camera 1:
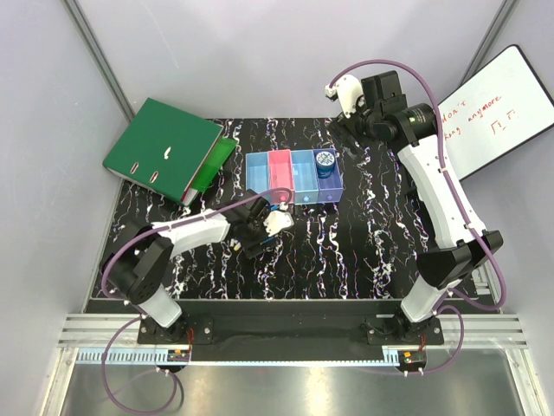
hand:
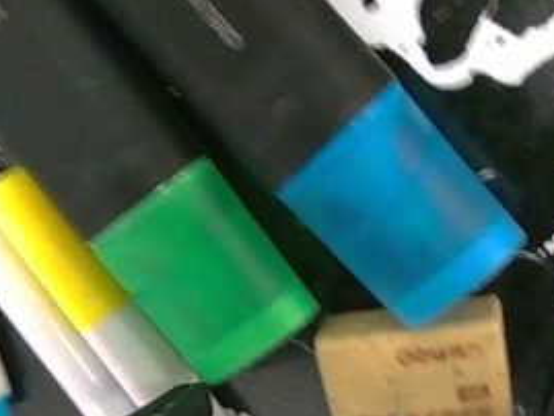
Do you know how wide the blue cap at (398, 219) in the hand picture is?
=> 3.3 cm
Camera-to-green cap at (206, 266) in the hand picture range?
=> 13.5 cm
